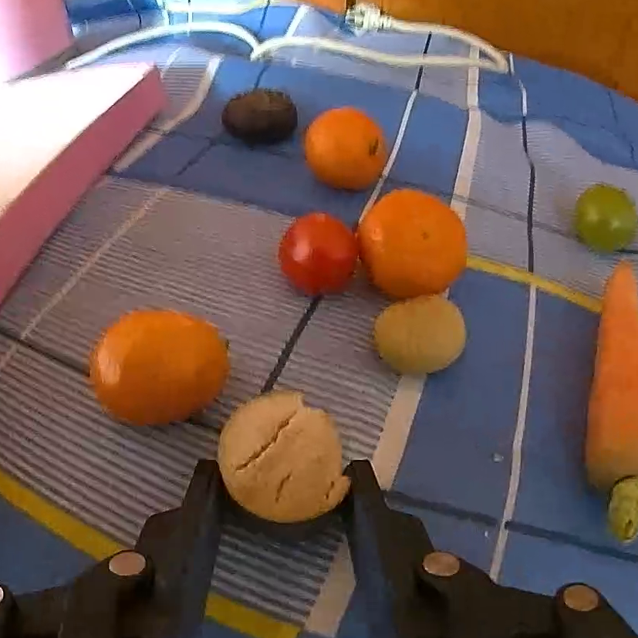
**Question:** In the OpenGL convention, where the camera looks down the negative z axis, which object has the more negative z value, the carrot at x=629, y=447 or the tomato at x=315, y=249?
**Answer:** the tomato

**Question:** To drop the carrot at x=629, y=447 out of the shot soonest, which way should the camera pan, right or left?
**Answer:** left

